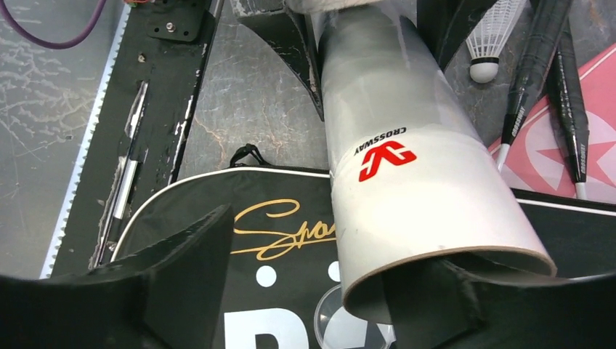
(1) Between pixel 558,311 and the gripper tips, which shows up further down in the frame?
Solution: In the frame, pixel 558,311 appears further down.
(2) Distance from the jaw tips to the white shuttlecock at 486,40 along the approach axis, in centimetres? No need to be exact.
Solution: For the fingertips to be even with the white shuttlecock at 486,40, the arm must advance 23 cm.
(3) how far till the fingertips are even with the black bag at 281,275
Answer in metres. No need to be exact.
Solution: Looking down the gripper's axis, the fingertips are behind the black bag at 281,275 by 0.03 m.
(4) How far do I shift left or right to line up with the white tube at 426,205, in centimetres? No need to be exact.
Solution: In the left-right direction, the white tube at 426,205 is displaced from the claw by 4 cm to the right.
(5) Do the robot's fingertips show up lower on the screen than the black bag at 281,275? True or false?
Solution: False.
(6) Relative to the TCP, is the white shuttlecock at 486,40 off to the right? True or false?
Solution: True.
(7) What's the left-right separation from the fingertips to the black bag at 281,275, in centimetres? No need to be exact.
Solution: Laterally, the black bag at 281,275 lies away from the gripper tips by 2 cm to the left.
